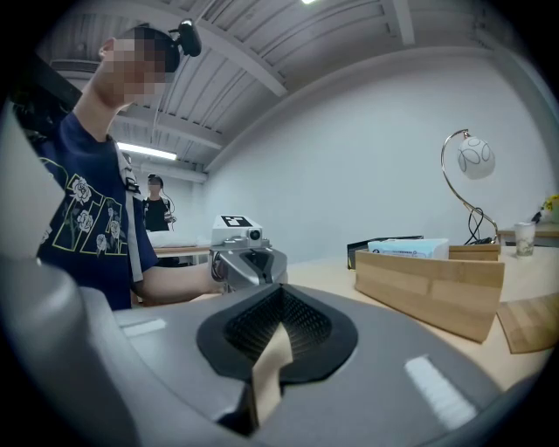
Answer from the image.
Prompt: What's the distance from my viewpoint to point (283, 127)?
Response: Roughly 5.2ft

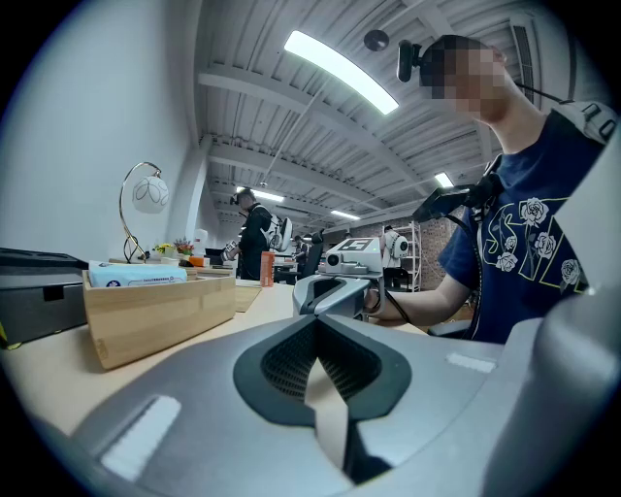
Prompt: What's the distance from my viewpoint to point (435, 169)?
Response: Roughly 8.1ft

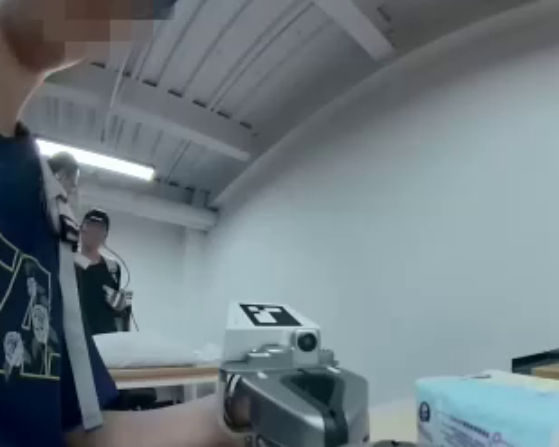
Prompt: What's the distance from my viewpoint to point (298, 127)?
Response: Roughly 8.4ft

